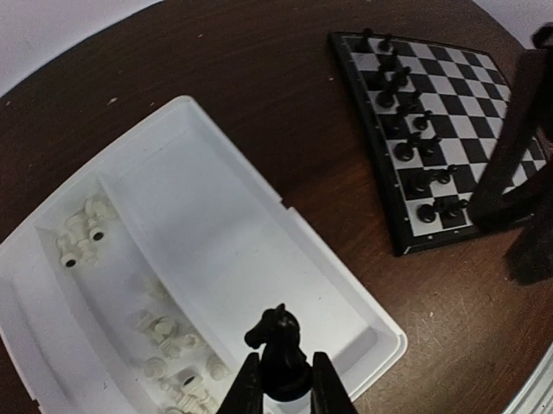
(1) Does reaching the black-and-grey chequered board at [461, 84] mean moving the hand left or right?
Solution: right
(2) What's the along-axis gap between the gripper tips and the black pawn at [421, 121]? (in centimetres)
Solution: 22.2 cm
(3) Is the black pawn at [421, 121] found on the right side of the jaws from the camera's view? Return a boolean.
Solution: true
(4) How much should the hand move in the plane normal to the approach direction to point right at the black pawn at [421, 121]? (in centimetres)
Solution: right: 13.8 cm; up: 6.6 cm
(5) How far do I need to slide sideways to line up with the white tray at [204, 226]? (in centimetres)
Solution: left: 6.9 cm
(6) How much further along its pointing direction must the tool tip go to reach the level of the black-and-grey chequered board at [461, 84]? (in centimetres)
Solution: 28.5 cm
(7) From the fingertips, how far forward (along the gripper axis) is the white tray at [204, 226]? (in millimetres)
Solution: 148 mm
